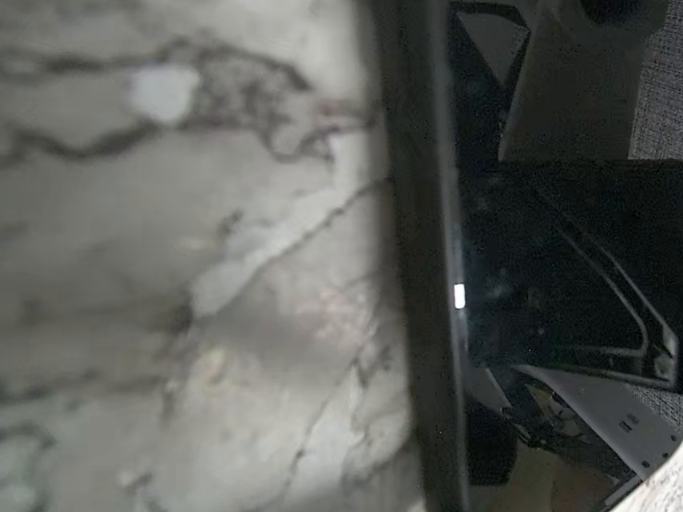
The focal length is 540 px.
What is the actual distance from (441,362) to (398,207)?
0.021m

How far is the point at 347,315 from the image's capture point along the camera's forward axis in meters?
0.067

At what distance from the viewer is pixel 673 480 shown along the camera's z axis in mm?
182

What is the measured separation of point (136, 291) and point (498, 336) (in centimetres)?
4.7

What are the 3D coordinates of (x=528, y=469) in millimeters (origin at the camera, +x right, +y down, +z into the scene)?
(33, 36, 91)

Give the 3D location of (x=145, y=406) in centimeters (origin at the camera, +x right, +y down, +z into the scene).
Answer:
(-1.7, 1.3, 5.8)

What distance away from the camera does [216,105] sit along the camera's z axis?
0.170 ft

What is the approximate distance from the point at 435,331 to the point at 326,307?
1.4cm

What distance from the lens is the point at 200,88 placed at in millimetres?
51

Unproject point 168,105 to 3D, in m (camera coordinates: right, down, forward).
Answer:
(-0.013, -0.011, 0.050)

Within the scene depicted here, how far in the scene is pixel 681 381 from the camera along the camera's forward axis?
0.309ft

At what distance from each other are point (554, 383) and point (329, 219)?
0.171 ft

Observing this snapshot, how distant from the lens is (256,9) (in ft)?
0.165

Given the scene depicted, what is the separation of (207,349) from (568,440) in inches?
2.79

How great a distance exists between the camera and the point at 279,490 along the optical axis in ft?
0.233

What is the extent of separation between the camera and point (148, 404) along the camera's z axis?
58 millimetres

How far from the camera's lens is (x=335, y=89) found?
0.185ft
